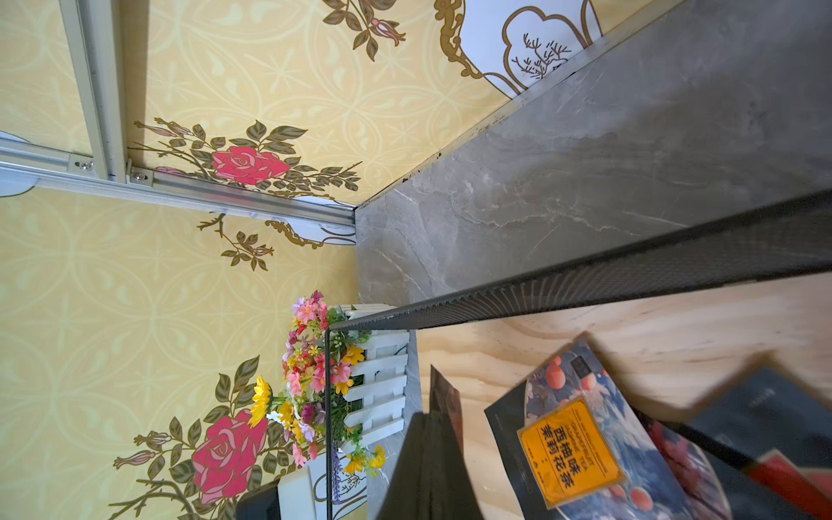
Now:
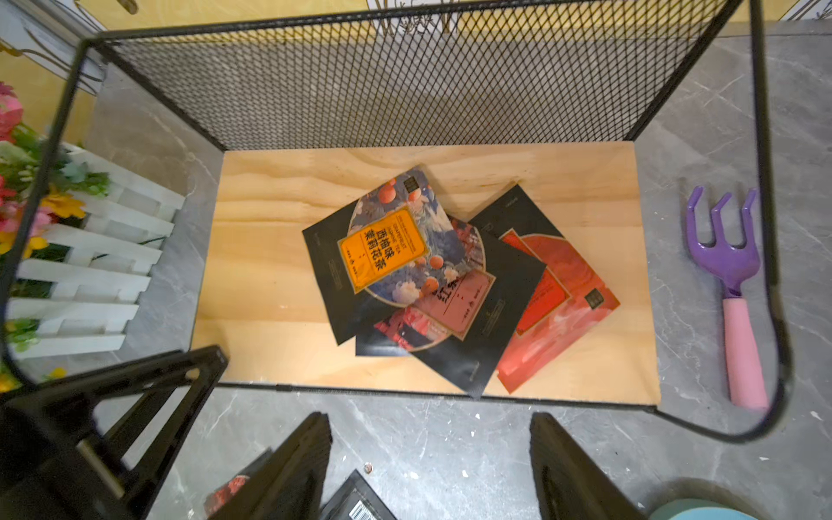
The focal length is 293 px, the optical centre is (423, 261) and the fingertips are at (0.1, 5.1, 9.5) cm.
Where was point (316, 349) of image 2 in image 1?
out of view
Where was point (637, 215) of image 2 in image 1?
out of view
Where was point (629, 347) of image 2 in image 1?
out of view
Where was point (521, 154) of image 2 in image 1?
[761, 301]
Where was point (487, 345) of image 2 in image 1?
out of view
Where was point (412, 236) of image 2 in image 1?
[598, 448]
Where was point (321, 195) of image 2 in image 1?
[492, 372]
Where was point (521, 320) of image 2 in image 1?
out of view
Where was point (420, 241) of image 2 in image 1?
[610, 458]
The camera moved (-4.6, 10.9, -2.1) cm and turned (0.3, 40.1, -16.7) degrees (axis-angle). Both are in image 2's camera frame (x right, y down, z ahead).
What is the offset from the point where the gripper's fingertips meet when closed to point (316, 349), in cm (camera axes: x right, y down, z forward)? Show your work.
In image 1: out of view, so can't triangulate
Estimated depth ~ 18.5 cm
Right of the camera ~ -6.8 cm
Down from the camera ~ 5.2 cm
Offset = (right, down, depth) - fingertips = (-6.8, 5.2, 18.5) - (0.1, 5.1, 9.5) = (-6.9, 0.1, 9.0) cm
Would closing now pinch that exact spot? no
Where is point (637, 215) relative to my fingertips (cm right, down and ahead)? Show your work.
In image 1: out of view, so can't triangulate
Estimated depth ~ 18.2 cm
Right of the camera ~ 13.3 cm
Down from the camera ~ -2.7 cm
Offset = (right, down, depth) - fingertips = (13.3, -2.7, 18.2) - (0.1, 5.1, 9.5) = (13.2, -7.8, 8.7) cm
Would closing now pinch that exact spot? no
